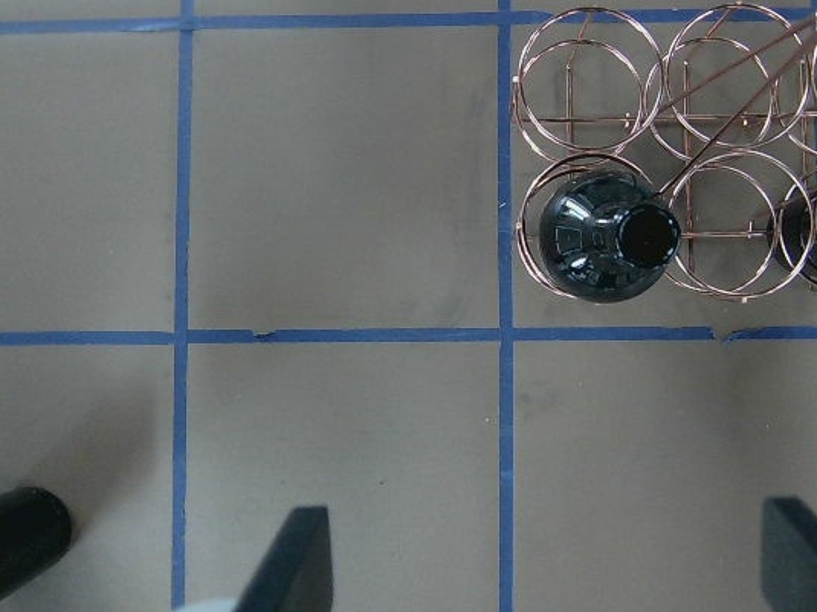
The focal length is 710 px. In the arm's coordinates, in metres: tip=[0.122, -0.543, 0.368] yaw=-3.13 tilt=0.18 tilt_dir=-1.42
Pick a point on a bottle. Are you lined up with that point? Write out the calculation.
Bottle: pixel (610, 234)
Spot straight below the gripper: (520, 375)
Offset right in the image: about 0.034 m
Offset up in the image: about 0.078 m
Image right, in the arm's axes = (cos(yaw), sin(yaw)) = (cos(-3.13), sin(-3.13)) = (-1.000, -0.012)
Image up, in the arm's axes = (-sin(yaw), cos(yaw)) = (0.012, -1.000)
Move = offset right * image right + offset up * image up = 0.034 * (-1.000, -0.012) + 0.078 * (0.012, -1.000) = (-0.033, -0.078) m
Goal = tip + move = (0.122, -0.543) + (-0.033, -0.078) = (0.089, -0.621) m
Distance to move = sqrt((-0.033)^2 + (-0.078)^2) = 0.085 m
Lined up (within 0.02 m)? 0.085 >= 0.02, so no
